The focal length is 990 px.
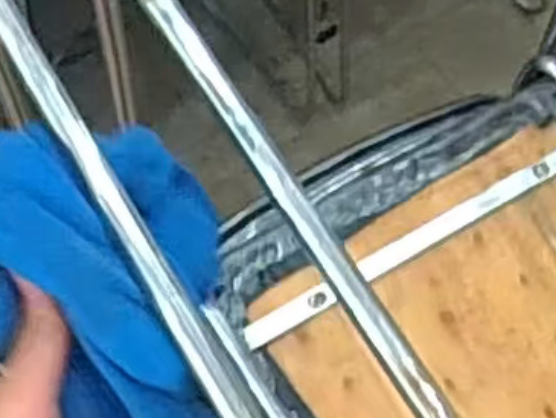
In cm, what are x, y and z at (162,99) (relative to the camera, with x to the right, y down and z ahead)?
(-21.0, -19.6, 182.7)

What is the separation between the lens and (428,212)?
0.895 m

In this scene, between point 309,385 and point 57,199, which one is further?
point 309,385

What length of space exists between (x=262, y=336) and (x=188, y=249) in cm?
36.7

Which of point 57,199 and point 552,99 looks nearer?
point 57,199

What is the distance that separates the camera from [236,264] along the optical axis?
851mm

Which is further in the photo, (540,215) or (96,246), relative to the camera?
(540,215)

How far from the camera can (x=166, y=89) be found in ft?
6.025

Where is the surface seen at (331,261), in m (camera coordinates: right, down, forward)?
(0.024, 0.024, 0.440)

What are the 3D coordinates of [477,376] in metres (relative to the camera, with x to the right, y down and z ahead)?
(0.168, 0.141, 0.828)

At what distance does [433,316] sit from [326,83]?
1.146 meters

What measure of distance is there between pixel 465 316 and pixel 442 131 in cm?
19.8

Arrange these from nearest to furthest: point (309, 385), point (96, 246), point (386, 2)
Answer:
point (96, 246) < point (309, 385) < point (386, 2)

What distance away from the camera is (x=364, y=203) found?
891 mm

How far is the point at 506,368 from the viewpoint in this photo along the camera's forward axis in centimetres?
82.8

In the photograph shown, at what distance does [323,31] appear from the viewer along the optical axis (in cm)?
196.7

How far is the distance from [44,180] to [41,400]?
96 millimetres

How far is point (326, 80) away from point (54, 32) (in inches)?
33.92

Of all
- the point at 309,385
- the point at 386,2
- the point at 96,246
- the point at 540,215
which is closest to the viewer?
the point at 96,246

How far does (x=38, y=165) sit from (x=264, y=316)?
1.362ft

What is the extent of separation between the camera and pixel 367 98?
77.29 inches

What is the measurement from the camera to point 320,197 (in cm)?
90.0

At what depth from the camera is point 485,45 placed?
2.067 m
